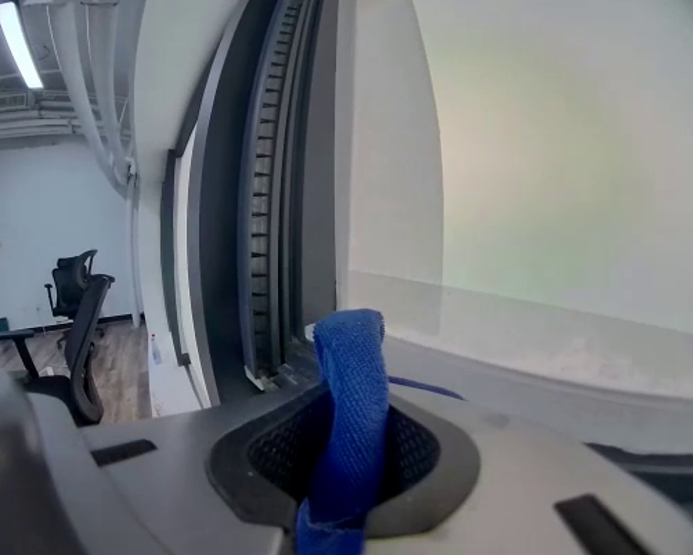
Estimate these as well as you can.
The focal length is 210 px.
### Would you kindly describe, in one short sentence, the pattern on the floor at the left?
The floor has a wood-grain pattern.

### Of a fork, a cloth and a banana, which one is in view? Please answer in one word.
Cloth

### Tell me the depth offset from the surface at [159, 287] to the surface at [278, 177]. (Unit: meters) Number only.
-1.590

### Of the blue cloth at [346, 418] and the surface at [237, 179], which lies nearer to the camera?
blue cloth at [346, 418]

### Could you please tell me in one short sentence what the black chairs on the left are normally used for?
They are normally used for sitting on.

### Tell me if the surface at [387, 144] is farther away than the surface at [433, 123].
Yes

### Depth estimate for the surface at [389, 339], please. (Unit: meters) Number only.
0.164

